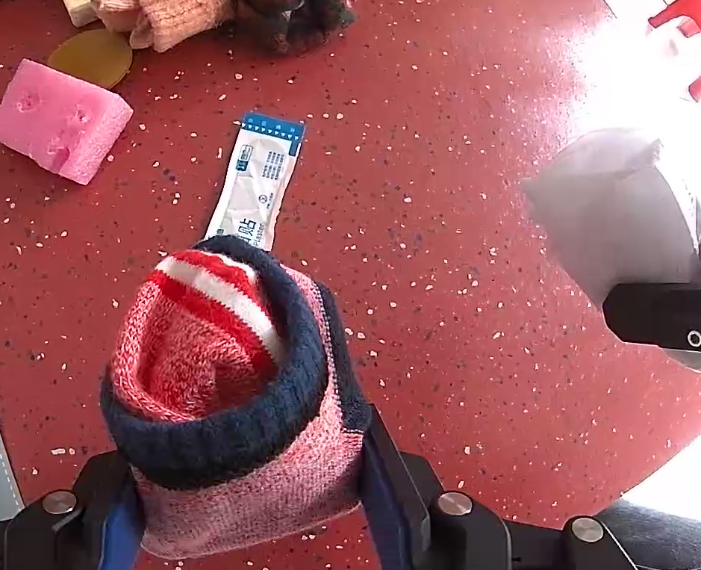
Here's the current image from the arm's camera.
From the camera's point of view, is the surface at x=634, y=218 or the surface at x=180, y=67 farther away? Reply in plain English.
The surface at x=180, y=67 is deeper.
Give me the range from the camera to the surface at x=142, y=389. Reply in plain English.
Around 7.8 cm.
Tell which is farther away: the surface at x=185, y=523 or the surface at x=80, y=21. Reply in plain English.
The surface at x=80, y=21, by depth.
